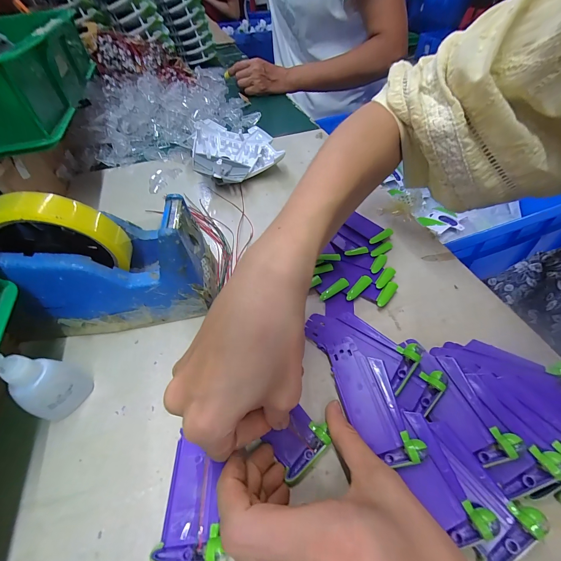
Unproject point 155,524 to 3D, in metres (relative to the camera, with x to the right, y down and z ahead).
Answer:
(-0.076, 0.149, 0.170)

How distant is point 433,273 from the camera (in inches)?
11.30

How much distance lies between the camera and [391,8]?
499 mm

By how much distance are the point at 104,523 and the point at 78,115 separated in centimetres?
58.7

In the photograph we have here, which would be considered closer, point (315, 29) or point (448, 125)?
point (448, 125)

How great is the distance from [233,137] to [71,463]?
480mm

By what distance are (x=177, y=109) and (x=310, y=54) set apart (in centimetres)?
38.2

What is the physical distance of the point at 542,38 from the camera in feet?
0.542

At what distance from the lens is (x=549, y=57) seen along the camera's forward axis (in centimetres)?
16.5

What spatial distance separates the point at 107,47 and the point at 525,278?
2.469 ft

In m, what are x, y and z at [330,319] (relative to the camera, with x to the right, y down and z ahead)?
(0.044, 0.034, 0.244)

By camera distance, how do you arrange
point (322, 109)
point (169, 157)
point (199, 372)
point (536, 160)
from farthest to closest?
point (322, 109) → point (169, 157) → point (536, 160) → point (199, 372)

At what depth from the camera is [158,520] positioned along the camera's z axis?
6.75 inches

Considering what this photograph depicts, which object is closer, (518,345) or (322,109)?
(518,345)

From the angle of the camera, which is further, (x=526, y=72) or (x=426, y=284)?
(x=426, y=284)

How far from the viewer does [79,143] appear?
1.500 feet

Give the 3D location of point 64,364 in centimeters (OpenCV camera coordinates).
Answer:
(-15.8, 6.2, 20.4)

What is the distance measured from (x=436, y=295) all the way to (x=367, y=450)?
16.6 centimetres

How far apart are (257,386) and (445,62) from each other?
257mm

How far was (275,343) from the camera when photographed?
0.139 metres

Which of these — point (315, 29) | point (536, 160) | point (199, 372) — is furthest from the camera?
point (315, 29)

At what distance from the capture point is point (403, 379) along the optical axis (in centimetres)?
20.2

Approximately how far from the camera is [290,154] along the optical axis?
44.2cm
